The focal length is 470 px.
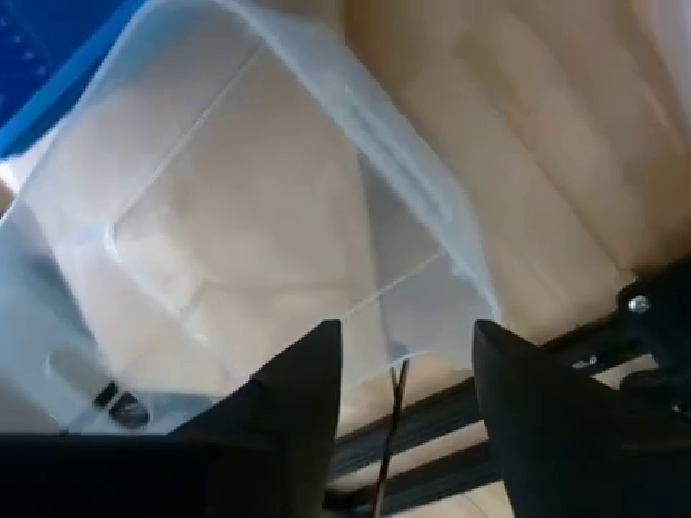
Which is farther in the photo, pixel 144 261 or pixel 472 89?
pixel 144 261

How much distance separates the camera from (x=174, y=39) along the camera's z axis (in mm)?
204

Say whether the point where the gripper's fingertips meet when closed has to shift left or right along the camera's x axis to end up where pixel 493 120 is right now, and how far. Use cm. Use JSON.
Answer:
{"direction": "right", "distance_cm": 5.7}

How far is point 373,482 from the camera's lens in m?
0.366

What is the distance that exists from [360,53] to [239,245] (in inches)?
4.48

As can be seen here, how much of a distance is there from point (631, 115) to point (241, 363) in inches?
9.94

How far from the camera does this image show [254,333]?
10.84 inches

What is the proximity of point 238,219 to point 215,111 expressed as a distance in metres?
0.053

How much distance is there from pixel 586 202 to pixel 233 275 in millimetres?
190

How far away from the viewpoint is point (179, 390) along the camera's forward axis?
33.7 cm

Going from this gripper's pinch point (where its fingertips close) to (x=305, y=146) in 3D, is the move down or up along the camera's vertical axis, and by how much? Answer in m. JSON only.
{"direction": "up", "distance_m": 0.071}

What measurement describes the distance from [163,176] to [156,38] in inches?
2.52

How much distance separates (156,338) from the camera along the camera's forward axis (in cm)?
29.9

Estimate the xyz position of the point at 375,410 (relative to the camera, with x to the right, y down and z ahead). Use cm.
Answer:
(2.2, 11.1, 33.8)

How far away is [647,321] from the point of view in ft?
0.750

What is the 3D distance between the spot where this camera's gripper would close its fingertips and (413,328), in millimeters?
162

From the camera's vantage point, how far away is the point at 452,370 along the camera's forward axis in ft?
1.003

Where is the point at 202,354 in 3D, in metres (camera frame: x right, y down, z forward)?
(-0.089, 0.060, 0.297)

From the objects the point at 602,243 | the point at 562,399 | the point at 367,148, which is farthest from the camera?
the point at 602,243

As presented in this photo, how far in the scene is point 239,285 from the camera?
0.851 ft

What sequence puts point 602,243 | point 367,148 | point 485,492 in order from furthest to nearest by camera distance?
1. point 485,492
2. point 602,243
3. point 367,148

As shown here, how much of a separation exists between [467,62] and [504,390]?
182 millimetres

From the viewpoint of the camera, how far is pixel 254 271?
9.91 inches

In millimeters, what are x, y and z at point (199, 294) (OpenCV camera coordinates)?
(-83, 20, 270)

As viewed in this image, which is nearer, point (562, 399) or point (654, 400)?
point (562, 399)

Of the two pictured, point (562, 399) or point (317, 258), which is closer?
point (562, 399)

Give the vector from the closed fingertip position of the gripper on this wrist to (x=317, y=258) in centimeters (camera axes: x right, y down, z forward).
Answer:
(-3.0, -2.0, 13.2)
